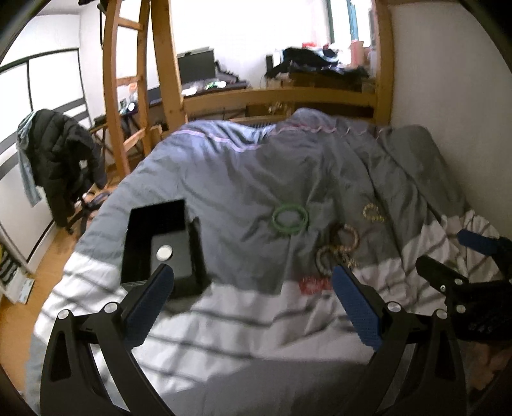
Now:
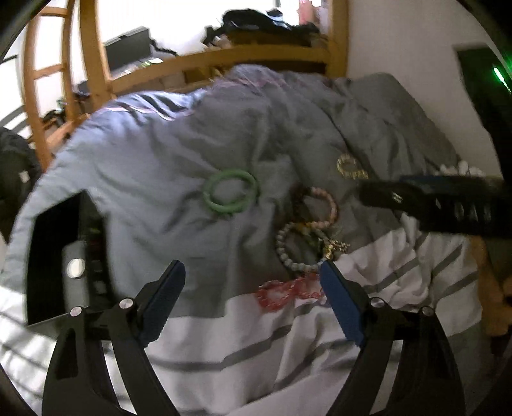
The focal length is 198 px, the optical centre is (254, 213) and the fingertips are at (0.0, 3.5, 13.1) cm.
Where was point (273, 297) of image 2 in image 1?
[309, 287]
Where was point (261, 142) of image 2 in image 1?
[314, 186]
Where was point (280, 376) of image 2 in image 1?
[305, 331]
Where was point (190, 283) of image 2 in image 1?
[259, 272]
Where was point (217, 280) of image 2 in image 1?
[276, 272]
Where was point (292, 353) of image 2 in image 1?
[314, 319]
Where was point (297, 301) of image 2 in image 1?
[323, 291]
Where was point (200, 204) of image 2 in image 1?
[268, 225]
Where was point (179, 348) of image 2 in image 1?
[245, 310]
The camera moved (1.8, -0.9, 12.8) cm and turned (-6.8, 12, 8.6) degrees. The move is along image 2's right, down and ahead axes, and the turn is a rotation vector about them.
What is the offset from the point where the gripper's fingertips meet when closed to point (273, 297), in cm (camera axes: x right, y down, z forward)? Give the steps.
Same point in image 1: (309, 287)
Lens distortion: small
With the camera's turn undone = (309, 287) rotated by (6.8, -12, -8.6) degrees = (273, 254)
Disparity in y = 254 - 297 = -43 px
Pixels from centre = 254 - 213 = 41 px
Depth = (focal length * move down - pixels from centre * move ahead) / disparity = (198 * (-0.9) - 41 * 12.8) / (-43) = (-178.2 - 524.8) / (-43) = -703 / (-43) = 16.3 cm
Right of the camera ≈ 1.7 cm
Down from the camera ≈ 7.4 cm
Offset = (right, down, depth) - fingertips = (1.7, 7.4, 16.3) - (0.0, 3.5, 13.1) = (1.7, 3.9, 3.2) cm
Between the fingers? no
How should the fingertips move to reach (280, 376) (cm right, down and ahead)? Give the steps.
Same point in image 1: (305, 331)
Lens distortion: too large to triangulate
Estimated depth ≈ 11.5 cm
Right of the camera ≈ 2.0 cm
Down from the camera ≈ 12.7 cm
Offset = (right, down, depth) - fingertips = (2.0, 12.7, 11.5) - (0.0, 3.5, 13.1) = (2.0, 9.2, -1.6) cm
Between the fingers? no
